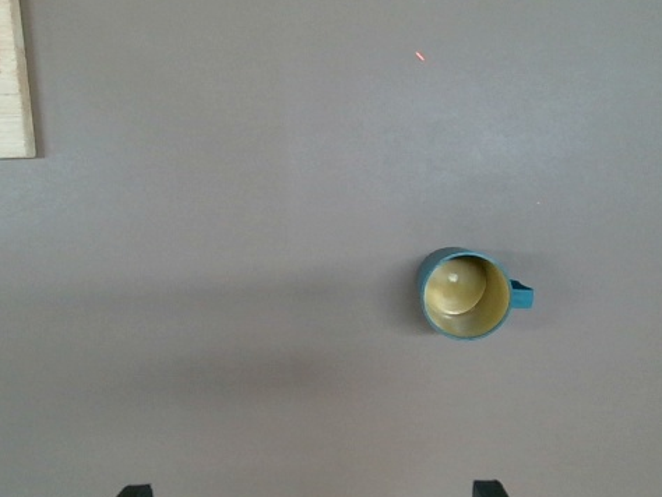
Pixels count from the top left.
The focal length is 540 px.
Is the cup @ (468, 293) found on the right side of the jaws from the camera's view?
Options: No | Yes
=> Yes
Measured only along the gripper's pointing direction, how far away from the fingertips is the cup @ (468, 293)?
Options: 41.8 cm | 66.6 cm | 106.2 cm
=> 41.8 cm
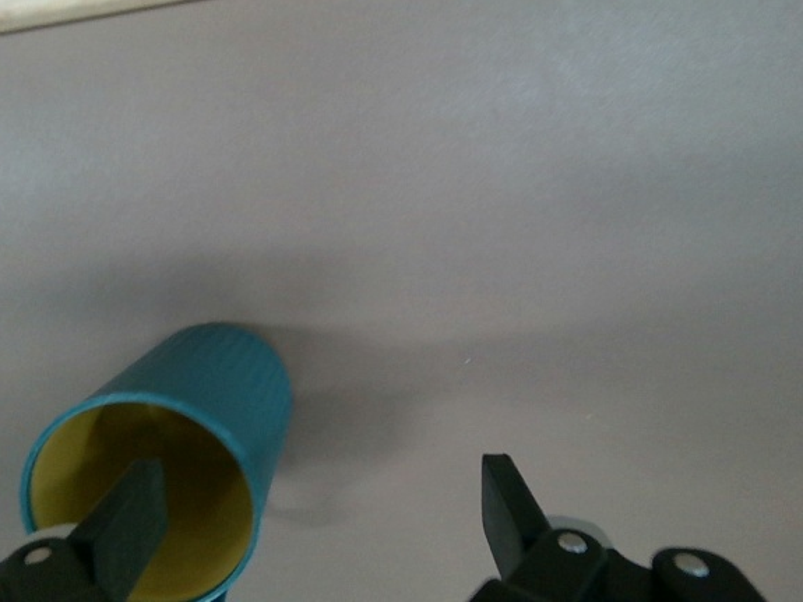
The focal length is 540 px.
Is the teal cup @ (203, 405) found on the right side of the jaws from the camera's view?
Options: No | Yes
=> No
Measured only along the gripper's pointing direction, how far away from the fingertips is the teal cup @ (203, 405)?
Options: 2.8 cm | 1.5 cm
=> 1.5 cm
